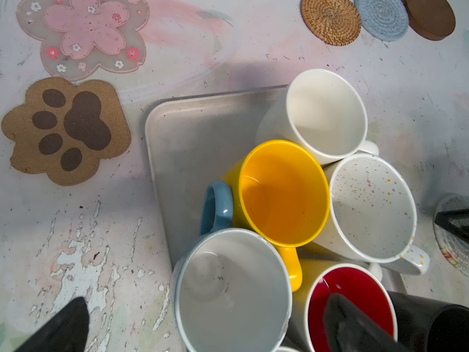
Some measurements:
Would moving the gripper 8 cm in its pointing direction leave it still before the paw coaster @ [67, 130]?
yep
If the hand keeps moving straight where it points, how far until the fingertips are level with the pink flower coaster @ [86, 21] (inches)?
11.2 in.
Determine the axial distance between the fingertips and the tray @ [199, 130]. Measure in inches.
Something like 8.8 in.
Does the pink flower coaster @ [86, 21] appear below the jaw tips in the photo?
Nope.
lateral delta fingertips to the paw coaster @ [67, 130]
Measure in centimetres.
From here, 15.0 cm left.
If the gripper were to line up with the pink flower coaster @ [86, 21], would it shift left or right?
My answer: left.
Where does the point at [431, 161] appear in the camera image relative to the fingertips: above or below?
In the camera image, the point at [431, 161] is above the fingertips.
